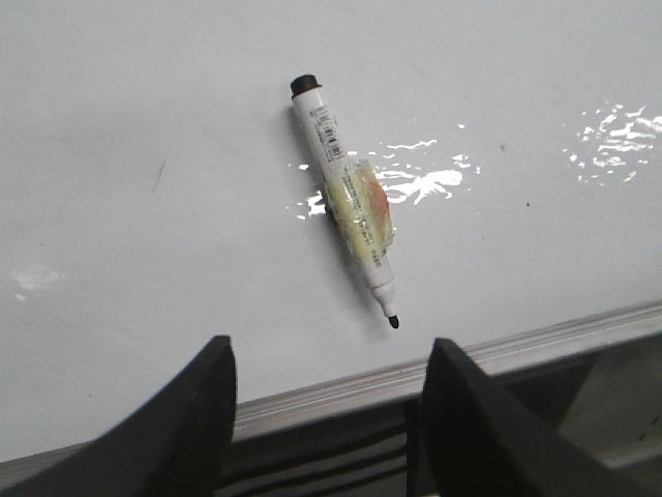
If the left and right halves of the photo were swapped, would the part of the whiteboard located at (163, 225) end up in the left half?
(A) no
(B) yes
A
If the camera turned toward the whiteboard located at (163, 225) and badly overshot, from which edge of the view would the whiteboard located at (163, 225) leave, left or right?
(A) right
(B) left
A
